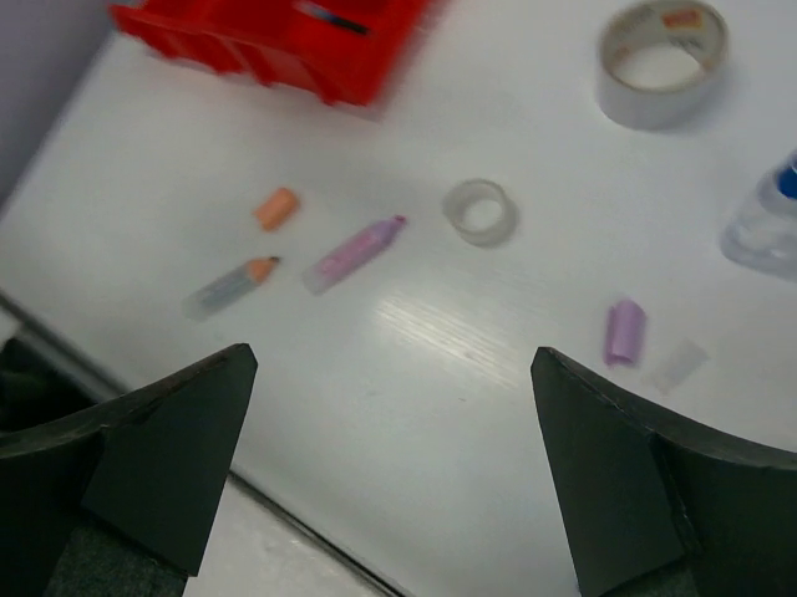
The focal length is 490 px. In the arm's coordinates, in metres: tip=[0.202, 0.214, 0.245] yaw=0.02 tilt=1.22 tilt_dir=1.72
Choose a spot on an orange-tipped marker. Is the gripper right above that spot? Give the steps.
Orange-tipped marker: pixel (244, 279)
Spot straight below the gripper: (507, 416)
Gap right in the picture: about -0.228 m
Gap up in the picture: about 0.127 m
Picture right, in the arm's axes = (cos(yaw), sin(yaw)) = (cos(0.02), sin(0.02)) = (1.000, 0.020)
Picture up, in the arm's axes = (-sin(yaw), cos(yaw)) = (-0.020, 1.000)
Move = gap right * picture right + gap up * picture up = -0.228 * (1.000, 0.020) + 0.127 * (-0.020, 1.000) = (-0.231, 0.122) m
Goal = tip + move = (0.202, 0.214) + (-0.231, 0.122) = (-0.029, 0.336) m
Distance to move = sqrt((-0.231)^2 + 0.122^2) = 0.261 m
Lined up (within 0.02 m)? 0.261 >= 0.02, so no
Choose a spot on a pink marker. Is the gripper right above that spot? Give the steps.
Pink marker: pixel (375, 239)
Spot straight below the gripper: (507, 416)
Gap right in the picture: about -0.099 m
Gap up in the picture: about 0.148 m
Picture right, in the arm's axes = (cos(yaw), sin(yaw)) = (cos(0.02), sin(0.02)) = (1.000, 0.020)
Picture up, in the arm's axes = (-sin(yaw), cos(yaw)) = (-0.020, 1.000)
Move = gap right * picture right + gap up * picture up = -0.099 * (1.000, 0.020) + 0.148 * (-0.020, 1.000) = (-0.102, 0.146) m
Goal = tip + move = (0.202, 0.214) + (-0.102, 0.146) = (0.100, 0.360) m
Distance to move = sqrt((-0.102)^2 + 0.146^2) = 0.178 m
Lined up (within 0.02 m)? 0.178 >= 0.02, so no
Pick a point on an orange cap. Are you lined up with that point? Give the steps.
Orange cap: pixel (283, 202)
Spot straight below the gripper: (507, 416)
Gap right in the picture: about -0.189 m
Gap up in the picture: about 0.196 m
Picture right, in the arm's axes = (cos(yaw), sin(yaw)) = (cos(0.02), sin(0.02)) = (1.000, 0.020)
Picture up, in the arm's axes = (-sin(yaw), cos(yaw)) = (-0.020, 1.000)
Move = gap right * picture right + gap up * picture up = -0.189 * (1.000, 0.020) + 0.196 * (-0.020, 1.000) = (-0.193, 0.192) m
Goal = tip + move = (0.202, 0.214) + (-0.193, 0.192) = (0.009, 0.406) m
Distance to move = sqrt((-0.193)^2 + 0.192^2) = 0.272 m
Lined up (within 0.02 m)? 0.272 >= 0.02, so no
